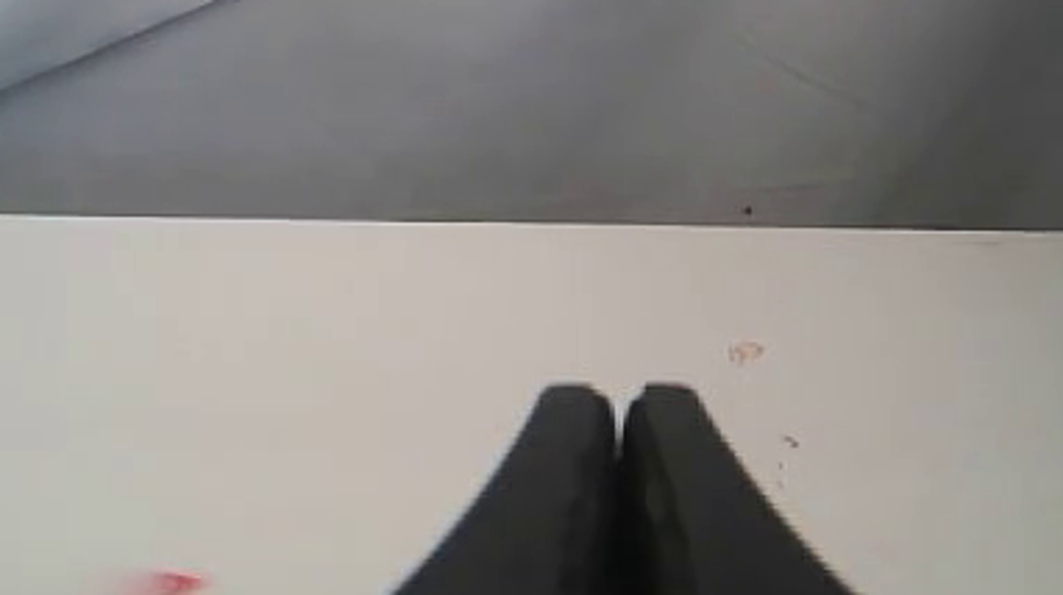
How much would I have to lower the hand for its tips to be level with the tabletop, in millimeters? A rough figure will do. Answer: 225
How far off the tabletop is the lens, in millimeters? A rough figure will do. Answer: 303
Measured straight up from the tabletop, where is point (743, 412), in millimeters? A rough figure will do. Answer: 0
